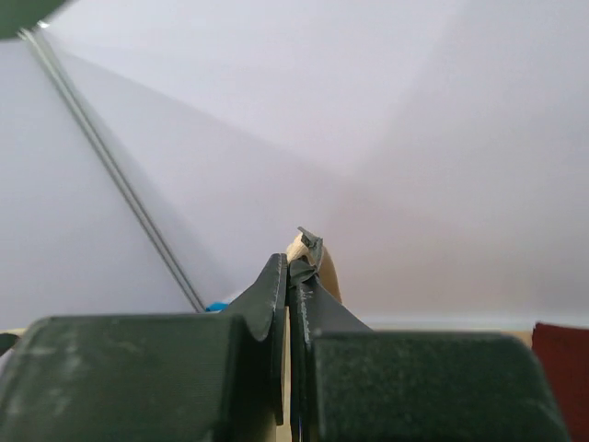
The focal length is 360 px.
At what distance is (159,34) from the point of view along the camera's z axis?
2.397 ft

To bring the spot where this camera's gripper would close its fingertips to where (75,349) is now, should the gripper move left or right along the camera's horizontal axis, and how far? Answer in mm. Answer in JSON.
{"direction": "left", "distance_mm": 17}

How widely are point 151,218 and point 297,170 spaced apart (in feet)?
1.693

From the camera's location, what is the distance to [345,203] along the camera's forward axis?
2.528 ft

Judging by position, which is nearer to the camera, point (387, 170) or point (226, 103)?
point (387, 170)

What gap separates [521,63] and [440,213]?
285 mm

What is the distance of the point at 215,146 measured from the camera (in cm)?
82.2

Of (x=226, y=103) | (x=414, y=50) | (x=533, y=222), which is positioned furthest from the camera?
(x=226, y=103)

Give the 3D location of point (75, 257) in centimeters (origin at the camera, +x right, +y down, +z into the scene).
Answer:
(-54.4, 9.1, 88.0)

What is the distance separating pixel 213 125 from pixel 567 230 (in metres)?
0.719

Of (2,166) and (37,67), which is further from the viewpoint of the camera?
(37,67)

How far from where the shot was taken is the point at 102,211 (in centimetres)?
95.3

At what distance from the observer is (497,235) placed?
0.680m

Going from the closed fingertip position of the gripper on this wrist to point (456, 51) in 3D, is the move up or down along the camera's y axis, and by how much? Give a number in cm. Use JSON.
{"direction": "up", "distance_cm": 27.8}

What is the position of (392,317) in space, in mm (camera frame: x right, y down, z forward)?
(240, 240, 892)

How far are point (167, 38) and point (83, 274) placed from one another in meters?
0.595

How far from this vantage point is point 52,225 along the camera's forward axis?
84.5cm

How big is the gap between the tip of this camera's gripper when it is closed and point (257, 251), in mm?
812

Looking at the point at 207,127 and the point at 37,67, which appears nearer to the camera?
the point at 207,127

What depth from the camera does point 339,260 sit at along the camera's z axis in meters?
0.862

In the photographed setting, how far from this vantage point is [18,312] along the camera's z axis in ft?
2.511

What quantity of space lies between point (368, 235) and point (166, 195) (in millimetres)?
549

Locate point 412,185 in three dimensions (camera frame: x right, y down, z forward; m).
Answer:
(0.225, -0.067, 0.693)

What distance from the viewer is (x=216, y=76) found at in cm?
72.9

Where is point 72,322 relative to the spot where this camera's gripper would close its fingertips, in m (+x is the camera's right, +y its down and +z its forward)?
(-0.019, -0.008, -0.115)

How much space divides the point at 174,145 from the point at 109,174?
0.252 metres

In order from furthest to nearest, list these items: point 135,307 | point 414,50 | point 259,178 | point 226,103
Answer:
point 135,307 > point 259,178 > point 226,103 > point 414,50
